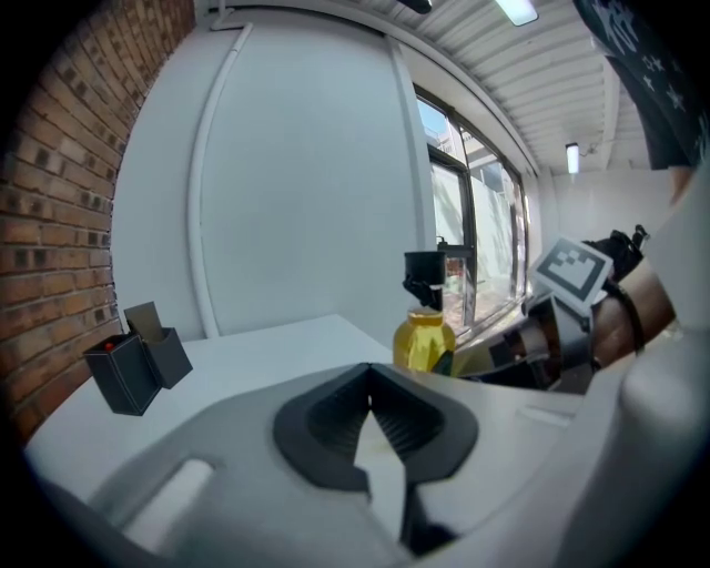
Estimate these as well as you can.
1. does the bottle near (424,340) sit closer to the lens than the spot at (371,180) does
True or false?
true
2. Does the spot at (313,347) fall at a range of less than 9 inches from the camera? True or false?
false
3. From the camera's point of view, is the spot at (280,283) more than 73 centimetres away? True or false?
false
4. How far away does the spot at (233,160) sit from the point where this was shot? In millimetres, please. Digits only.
391
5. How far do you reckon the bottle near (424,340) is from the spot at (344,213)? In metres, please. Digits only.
0.553
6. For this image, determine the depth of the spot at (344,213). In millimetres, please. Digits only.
575
